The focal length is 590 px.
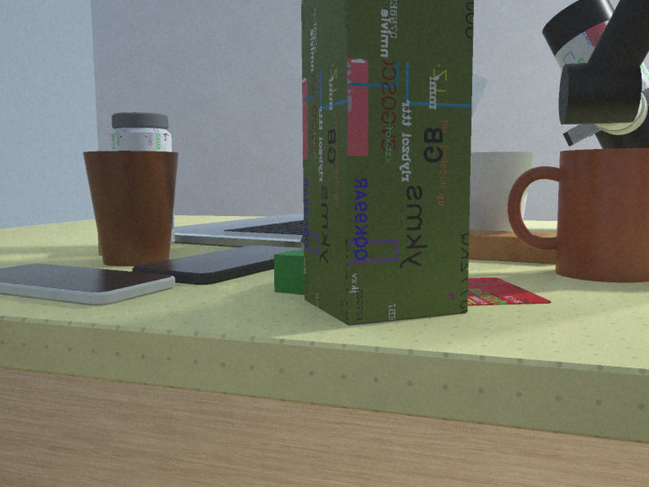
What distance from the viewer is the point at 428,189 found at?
30.5 centimetres

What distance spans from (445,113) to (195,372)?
181 mm

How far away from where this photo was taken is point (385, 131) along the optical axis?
0.293 metres

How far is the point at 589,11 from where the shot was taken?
0.752 meters

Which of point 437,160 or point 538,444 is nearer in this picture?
point 437,160

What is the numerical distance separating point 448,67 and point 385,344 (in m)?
0.144

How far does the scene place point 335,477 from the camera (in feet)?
5.828

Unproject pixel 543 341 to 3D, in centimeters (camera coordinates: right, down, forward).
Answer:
(9.8, 4.4, 26.6)

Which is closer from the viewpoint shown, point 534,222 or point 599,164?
point 599,164

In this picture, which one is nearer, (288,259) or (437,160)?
(437,160)

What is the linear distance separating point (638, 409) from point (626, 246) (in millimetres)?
207

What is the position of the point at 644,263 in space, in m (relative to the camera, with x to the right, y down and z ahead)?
(0.222, 0.014, 0.409)

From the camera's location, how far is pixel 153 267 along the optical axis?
0.441 m

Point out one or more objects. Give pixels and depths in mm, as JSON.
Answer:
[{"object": "card", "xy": [499, 293], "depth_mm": 371}, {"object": "phone", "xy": [217, 264], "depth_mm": 451}, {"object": "mug", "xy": [597, 214], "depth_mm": 410}]

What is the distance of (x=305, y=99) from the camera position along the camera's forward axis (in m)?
0.339

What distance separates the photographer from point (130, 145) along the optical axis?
594 mm

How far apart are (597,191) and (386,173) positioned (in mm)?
194

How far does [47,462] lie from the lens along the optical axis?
6.177ft
